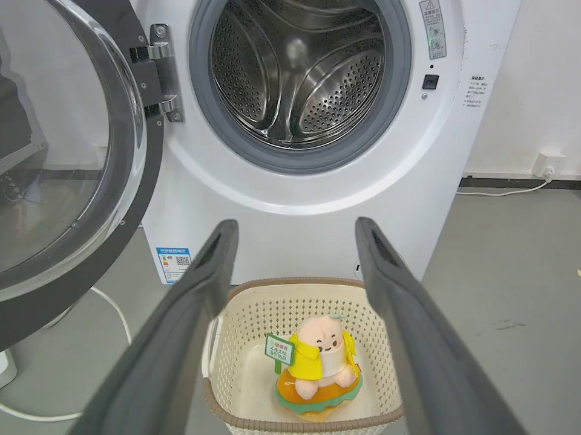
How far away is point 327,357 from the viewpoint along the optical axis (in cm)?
45.2

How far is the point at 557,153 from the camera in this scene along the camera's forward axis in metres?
1.056

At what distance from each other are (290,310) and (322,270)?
5.01 inches

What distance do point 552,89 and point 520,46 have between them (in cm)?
21.2

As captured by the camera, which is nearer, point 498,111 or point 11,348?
point 11,348

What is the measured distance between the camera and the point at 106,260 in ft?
1.382

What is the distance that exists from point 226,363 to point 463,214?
899 mm

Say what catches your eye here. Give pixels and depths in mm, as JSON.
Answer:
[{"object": "cream basket", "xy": [247, 302], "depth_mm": 545}, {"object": "white washing machine", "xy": [307, 199], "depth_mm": 572}]

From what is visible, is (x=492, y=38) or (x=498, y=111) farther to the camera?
(x=498, y=111)

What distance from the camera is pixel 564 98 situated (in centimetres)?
94.0

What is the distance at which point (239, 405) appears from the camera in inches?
19.62

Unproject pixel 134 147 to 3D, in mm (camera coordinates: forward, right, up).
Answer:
(331, -173, 78)

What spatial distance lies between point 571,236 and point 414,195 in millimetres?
770

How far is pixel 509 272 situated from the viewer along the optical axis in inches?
30.25

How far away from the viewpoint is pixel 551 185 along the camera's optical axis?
3.703 feet

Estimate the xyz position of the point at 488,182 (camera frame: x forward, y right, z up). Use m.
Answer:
(1.118, 0.781, 0.139)

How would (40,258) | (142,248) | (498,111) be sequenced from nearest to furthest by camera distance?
(40,258), (142,248), (498,111)

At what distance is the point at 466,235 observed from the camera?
89.6 cm
